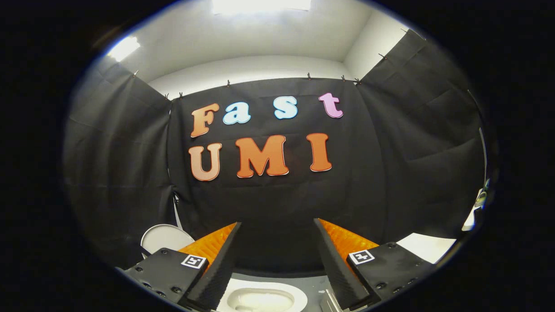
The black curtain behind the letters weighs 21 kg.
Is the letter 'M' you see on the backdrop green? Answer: No, the letter 'M' is orange.
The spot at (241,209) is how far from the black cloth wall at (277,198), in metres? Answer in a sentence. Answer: It's about 0.278 m.
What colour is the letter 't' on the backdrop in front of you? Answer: Pinkish purple
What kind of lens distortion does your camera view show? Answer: Round fisheye distortion with dark corners
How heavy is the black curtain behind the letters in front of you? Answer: 21 kg
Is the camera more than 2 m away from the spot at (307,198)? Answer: No
